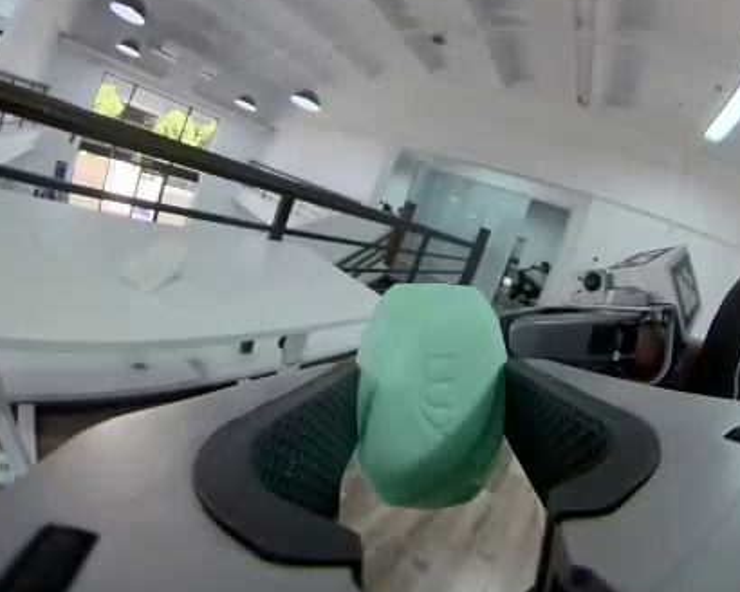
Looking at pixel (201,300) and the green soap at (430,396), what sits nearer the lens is the green soap at (430,396).
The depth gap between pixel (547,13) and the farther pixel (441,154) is two hundred fifty-six centimetres.
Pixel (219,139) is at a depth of six hundred thirty-three centimetres.
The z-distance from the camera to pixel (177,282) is fifty-eight centimetres.
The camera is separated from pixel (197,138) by six hundred thirteen centimetres.
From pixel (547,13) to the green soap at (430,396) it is three hundred seventy-six centimetres.
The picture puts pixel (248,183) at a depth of one hundred six centimetres.
